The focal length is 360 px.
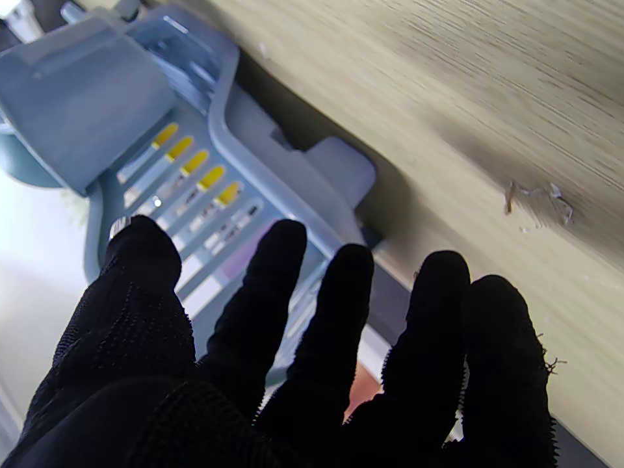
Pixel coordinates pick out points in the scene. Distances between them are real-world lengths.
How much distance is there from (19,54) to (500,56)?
294 millimetres

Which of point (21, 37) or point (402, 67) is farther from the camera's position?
point (21, 37)

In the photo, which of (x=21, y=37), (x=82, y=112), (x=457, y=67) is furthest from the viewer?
(x=21, y=37)

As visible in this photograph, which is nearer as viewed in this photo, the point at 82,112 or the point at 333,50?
the point at 333,50

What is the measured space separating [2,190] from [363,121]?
1.009 m

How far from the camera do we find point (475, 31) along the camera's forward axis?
0.106 m

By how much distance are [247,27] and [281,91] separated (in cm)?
5.9

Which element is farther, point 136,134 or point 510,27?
point 136,134

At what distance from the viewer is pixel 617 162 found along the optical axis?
10.7cm

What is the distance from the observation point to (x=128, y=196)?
256mm

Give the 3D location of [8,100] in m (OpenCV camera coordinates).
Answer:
(-0.194, -0.085, 0.211)

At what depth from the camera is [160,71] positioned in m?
0.253

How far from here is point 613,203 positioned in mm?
120

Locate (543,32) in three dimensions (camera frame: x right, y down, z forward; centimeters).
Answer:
(5.6, -4.9, 9.2)

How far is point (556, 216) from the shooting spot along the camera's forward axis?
147 millimetres

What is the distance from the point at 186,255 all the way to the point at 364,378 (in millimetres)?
457

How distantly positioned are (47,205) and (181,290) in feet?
2.707

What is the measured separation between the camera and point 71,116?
0.731 feet

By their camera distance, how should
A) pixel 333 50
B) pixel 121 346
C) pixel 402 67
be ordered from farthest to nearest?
pixel 333 50
pixel 402 67
pixel 121 346

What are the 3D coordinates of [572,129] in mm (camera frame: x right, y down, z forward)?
(74, -30, 108)

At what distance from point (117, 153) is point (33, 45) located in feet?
0.303

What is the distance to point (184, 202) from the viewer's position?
247mm

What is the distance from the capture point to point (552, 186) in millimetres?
135
